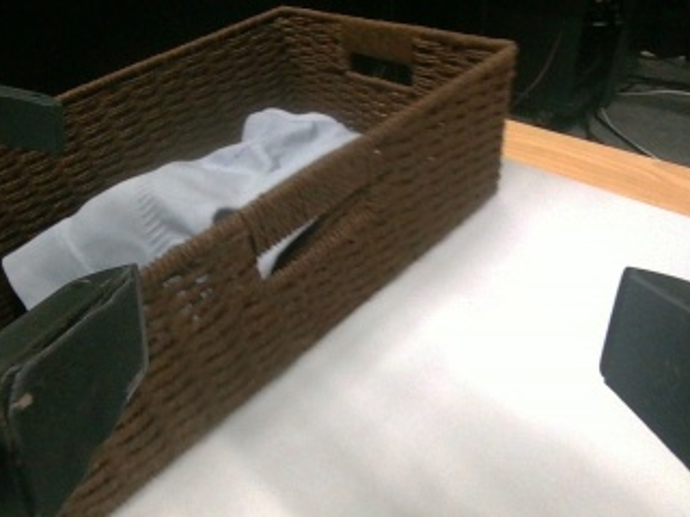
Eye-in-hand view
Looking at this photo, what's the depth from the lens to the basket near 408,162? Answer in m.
0.286 metres
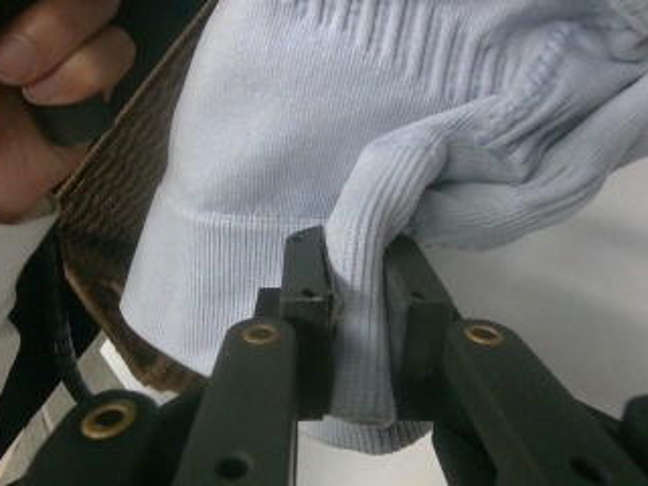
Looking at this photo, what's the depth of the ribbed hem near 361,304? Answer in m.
0.089 metres
